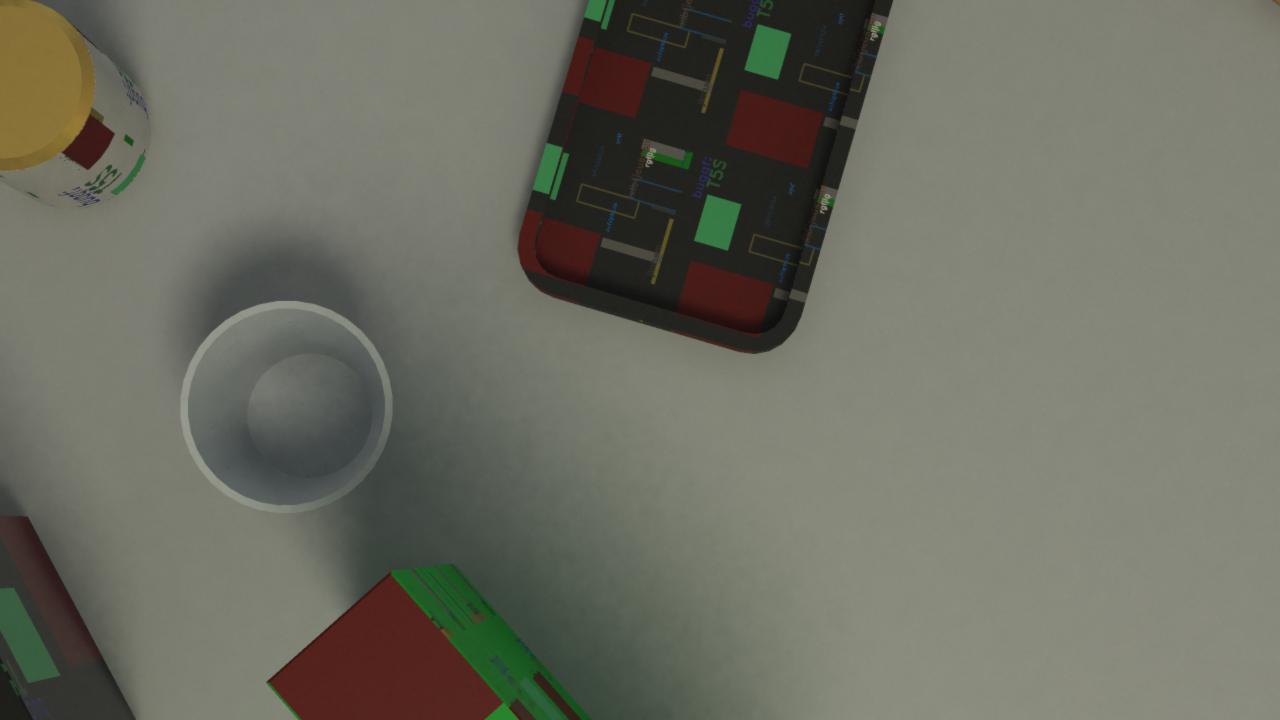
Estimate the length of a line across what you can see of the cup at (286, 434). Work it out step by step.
Physical span: about 8.2 cm
Endpoints: (286, 301), (286, 512)
Span in the image = 512 - 301 = 211 px
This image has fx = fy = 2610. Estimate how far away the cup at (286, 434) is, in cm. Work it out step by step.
Depth = focal length * physical span / span in the image = 2610 * 8.2 / 211 = 101.4 cm
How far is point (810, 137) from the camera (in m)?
1.100
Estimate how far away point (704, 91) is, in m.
1.102
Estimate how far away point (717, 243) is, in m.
1.097
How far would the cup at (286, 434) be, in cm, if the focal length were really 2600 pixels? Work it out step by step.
Depth = focal length * physical span / span in the image = 2600 * 8.2 / 211 = 101.0 cm
